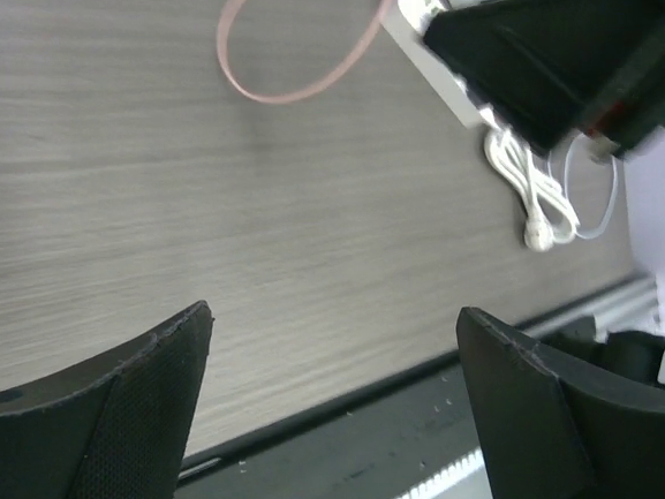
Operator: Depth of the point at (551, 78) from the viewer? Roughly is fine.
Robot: approximately 0.17 m
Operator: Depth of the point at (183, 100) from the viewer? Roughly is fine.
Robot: approximately 0.35 m
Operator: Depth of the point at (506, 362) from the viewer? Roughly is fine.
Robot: approximately 0.10 m
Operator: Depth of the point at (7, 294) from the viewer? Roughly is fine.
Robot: approximately 0.29 m
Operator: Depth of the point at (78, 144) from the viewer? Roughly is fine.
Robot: approximately 0.31 m
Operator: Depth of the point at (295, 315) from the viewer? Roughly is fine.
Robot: approximately 0.40 m
